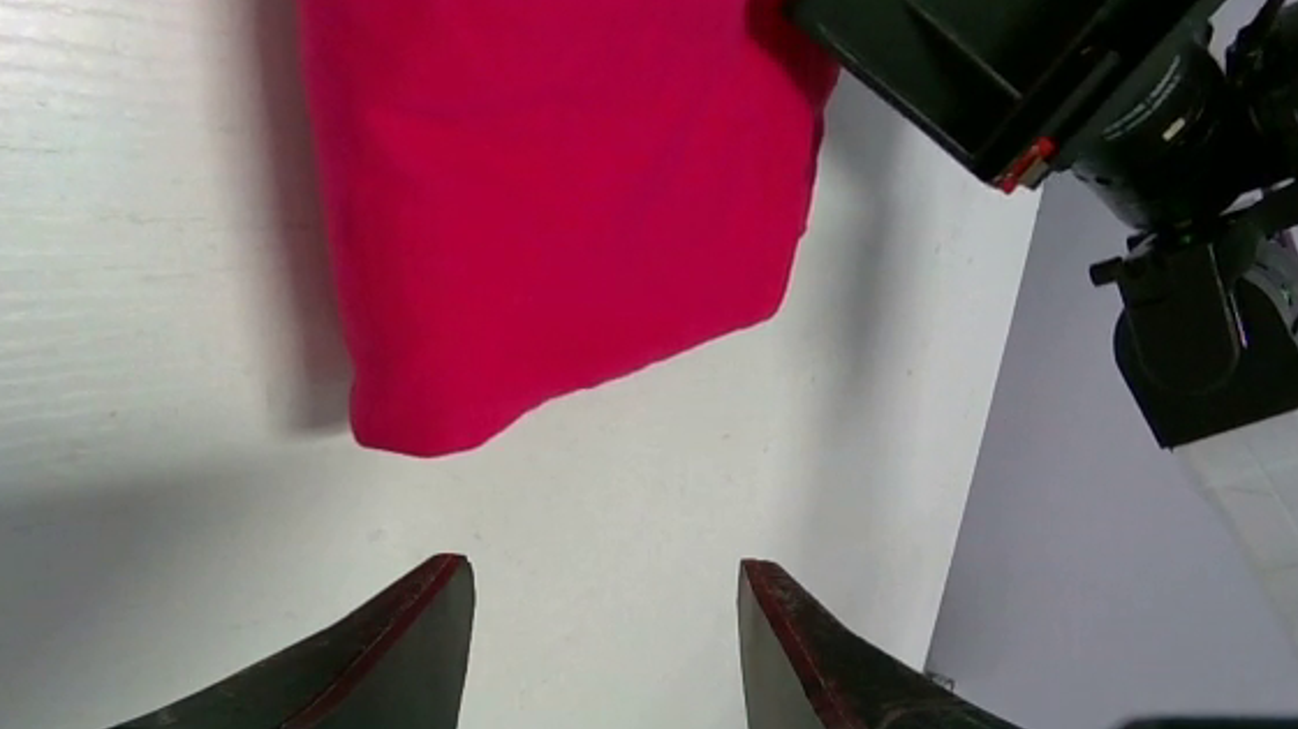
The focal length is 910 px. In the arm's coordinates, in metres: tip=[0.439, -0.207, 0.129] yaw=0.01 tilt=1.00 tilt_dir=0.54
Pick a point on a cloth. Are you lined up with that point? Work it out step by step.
Cloth: pixel (568, 105)
Where the gripper would land if lowered straight down: (230, 428)
Offset right in the picture ≈ 0.074 m
Offset up in the picture ≈ 0.067 m
Picture right, in the arm's axes = (cos(yaw), sin(yaw)) = (cos(0.01), sin(0.01)) = (1.000, 0.010)
Picture up, in the arm's axes = (-sin(yaw), cos(yaw)) = (-0.010, 1.000)
Move = offset right * picture right + offset up * picture up = 0.074 * (1.000, 0.010) + 0.067 * (-0.010, 1.000) = (0.073, 0.068) m
Target = tip + move = (0.439, -0.207) + (0.073, 0.068) = (0.512, -0.139) m
Distance to move = sqrt(0.073^2 + 0.068^2) = 0.100 m
Lined up (within 0.02 m)? 0.100 >= 0.02, so no
